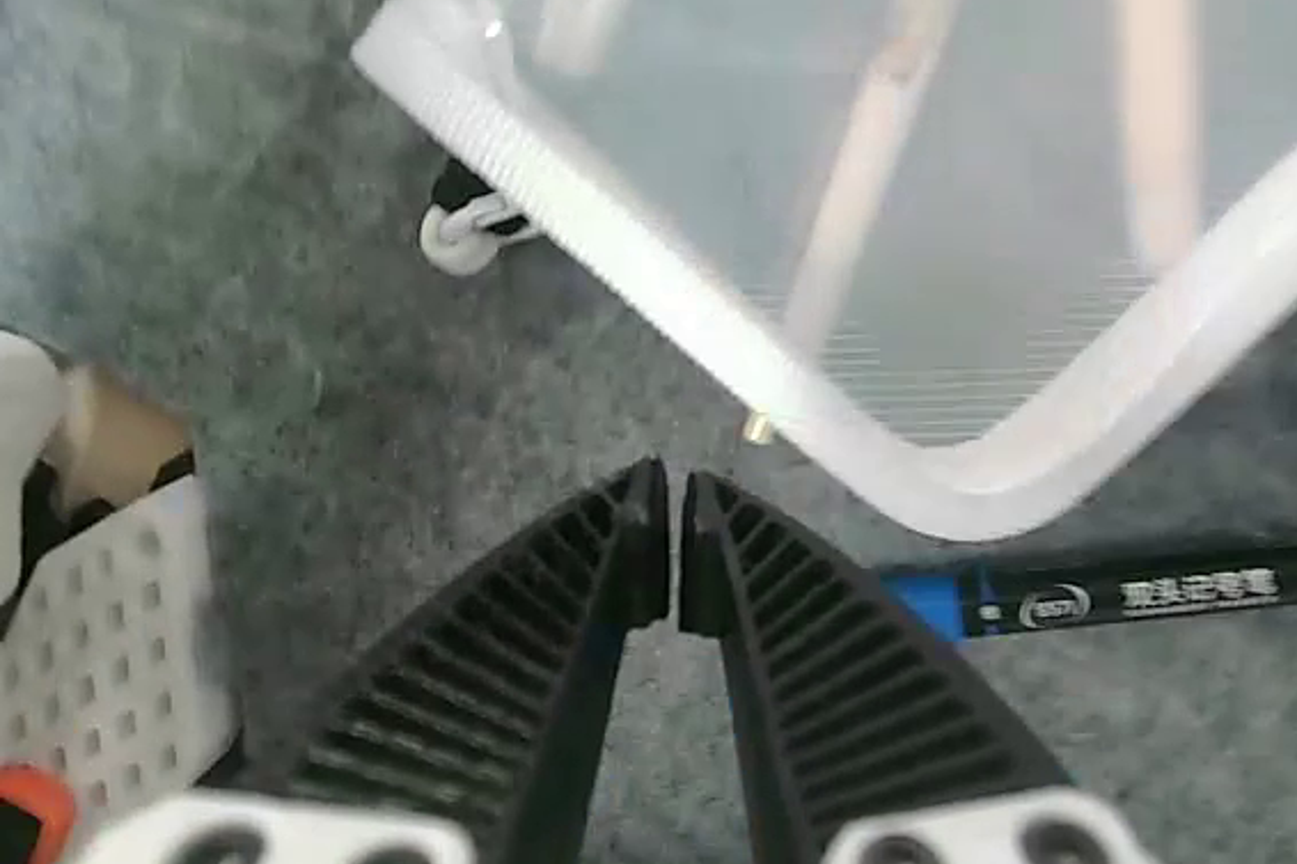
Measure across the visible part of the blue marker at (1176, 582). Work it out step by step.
Real size ≈ 1.1 cm
Edges: (1174, 552), (1179, 616)
Size in pixels = √((1179 − 1174)² + (616 − 552)²) = 64 px
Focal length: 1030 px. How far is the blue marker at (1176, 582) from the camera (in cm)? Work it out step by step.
Distance = focal length × real size ÷ size in pixels = 1030 × 1.1 ÷ 64 = 17.7 cm
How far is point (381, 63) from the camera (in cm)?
18.7
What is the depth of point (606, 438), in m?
0.20
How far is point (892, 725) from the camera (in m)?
0.09
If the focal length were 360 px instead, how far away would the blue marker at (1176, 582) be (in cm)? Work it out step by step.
Distance = focal length × real size ÷ size in pixels = 360 × 1.1 ÷ 64 = 6.2 cm
